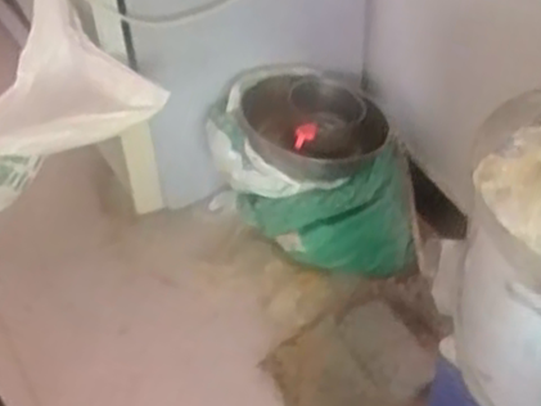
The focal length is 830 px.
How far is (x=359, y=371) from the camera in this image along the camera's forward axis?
173.9 centimetres

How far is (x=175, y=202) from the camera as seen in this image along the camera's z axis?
210.5 cm

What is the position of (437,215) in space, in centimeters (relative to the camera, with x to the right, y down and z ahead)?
(40.2, 2.9, 197.1)

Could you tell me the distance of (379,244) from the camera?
5.929 ft

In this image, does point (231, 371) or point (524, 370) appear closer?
point (524, 370)

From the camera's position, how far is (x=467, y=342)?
1.19 metres

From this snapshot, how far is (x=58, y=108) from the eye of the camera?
6.278 ft

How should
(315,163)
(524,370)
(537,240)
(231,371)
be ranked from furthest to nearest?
(231,371)
(315,163)
(524,370)
(537,240)

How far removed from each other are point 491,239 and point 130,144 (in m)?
1.19

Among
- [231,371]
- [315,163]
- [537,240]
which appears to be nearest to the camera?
[537,240]

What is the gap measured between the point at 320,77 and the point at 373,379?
769 mm

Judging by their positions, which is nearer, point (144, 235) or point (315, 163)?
point (315, 163)

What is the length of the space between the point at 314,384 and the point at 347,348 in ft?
0.37

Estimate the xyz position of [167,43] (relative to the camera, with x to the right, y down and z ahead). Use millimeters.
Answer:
(-205, -329, 1796)

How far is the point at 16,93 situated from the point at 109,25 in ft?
1.28

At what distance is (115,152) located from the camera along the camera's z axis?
8.128 ft

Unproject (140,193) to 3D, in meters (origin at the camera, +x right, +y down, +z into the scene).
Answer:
(-0.300, -0.021, 2.068)

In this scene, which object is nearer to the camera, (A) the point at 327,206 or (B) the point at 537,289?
(B) the point at 537,289

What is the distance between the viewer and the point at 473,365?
47.46 inches

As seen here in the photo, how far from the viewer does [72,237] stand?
212.8cm

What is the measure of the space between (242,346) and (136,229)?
0.43m

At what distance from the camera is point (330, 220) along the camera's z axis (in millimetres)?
1803

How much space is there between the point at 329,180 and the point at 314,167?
0.140 ft
